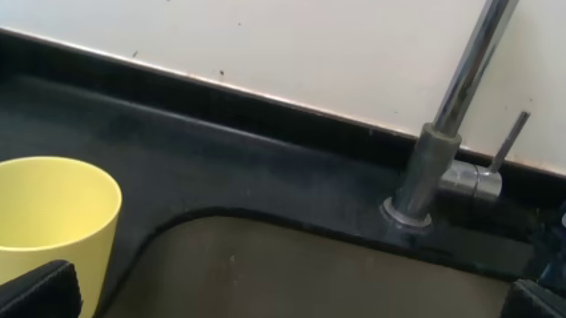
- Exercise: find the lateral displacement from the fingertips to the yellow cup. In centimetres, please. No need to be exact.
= left by 16
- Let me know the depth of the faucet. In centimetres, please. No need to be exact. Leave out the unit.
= 36
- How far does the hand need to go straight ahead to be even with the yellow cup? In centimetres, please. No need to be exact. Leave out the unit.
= 13
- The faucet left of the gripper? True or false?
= false
